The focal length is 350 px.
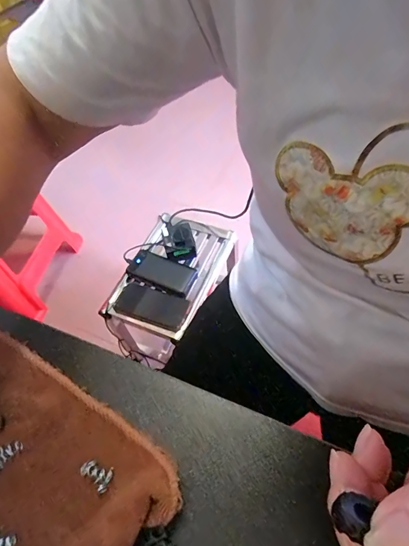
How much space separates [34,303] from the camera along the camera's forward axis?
1143mm

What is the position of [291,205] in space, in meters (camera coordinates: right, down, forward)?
(0.065, -0.050, 0.262)

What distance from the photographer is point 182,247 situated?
2.647 feet

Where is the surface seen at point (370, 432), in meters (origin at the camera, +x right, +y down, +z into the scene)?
(0.084, 0.081, 0.179)

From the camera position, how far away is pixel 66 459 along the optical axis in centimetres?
21.5

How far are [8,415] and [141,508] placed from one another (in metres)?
0.113

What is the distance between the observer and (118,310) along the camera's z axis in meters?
0.763

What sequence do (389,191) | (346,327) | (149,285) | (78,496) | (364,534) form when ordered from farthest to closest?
(149,285)
(346,327)
(389,191)
(78,496)
(364,534)

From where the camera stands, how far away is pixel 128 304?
774 millimetres

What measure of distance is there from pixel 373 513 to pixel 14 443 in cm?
20.1

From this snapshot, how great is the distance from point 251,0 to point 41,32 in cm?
13.1

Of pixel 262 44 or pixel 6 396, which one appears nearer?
pixel 262 44

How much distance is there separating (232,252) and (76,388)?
65.6 centimetres

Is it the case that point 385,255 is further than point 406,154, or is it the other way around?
point 385,255

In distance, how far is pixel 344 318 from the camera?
307 mm

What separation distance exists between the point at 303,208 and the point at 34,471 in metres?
0.244

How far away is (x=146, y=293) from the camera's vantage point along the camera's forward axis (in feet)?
2.586

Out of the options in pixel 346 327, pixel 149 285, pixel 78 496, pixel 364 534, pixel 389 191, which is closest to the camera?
pixel 364 534

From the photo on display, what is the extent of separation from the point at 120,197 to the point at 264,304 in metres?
1.095

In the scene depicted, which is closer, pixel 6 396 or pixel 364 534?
pixel 364 534

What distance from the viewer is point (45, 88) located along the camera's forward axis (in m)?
0.235

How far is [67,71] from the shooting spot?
0.747ft

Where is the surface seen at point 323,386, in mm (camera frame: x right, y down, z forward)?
(114, 109, 340)
